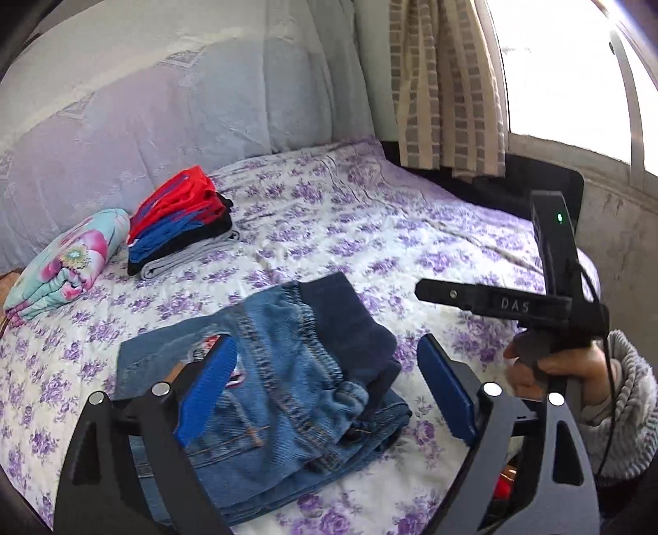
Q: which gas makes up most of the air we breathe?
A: nitrogen
Q: Give me the depth of the spot at [478, 92].
A: about 48.4 centimetres
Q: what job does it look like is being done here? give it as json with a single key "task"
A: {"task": "folding and stacking laundry on a bed"}
Q: Kindly provide the distance between the flowered bedspread at [370, 231] and the spot at [185, 107].
A: about 74.5 centimetres
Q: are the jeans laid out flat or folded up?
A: the jeans are folded up, a bit loosely.
Q: Compared with the spot at [368, 78], is the spot at [188, 209] farther from the camera? Return a boolean.
A: false
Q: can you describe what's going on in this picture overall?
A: a bed with a white and purple floral cover has folded denim, a small stack of clothes and a folded floral bundle on it. black gripper jaws with blue pads reach in from the bottom, and a hand on the right holds another black device. there's a bright window with a checked curtain at the back.
Q: Depth comparison between the flowered bedspread at [370, 231] and the spot at [185, 107]: which is farther?
A: the spot at [185, 107]
